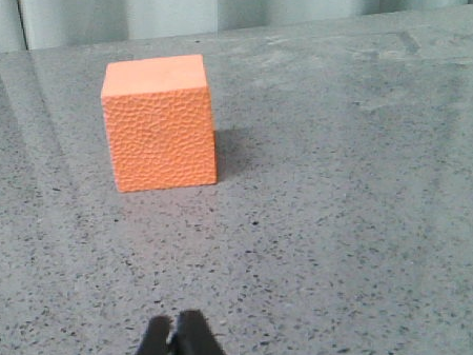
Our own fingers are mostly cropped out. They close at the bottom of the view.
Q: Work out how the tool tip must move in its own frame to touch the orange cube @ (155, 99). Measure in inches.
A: left by 0.5; up by 1.2; forward by 7.1
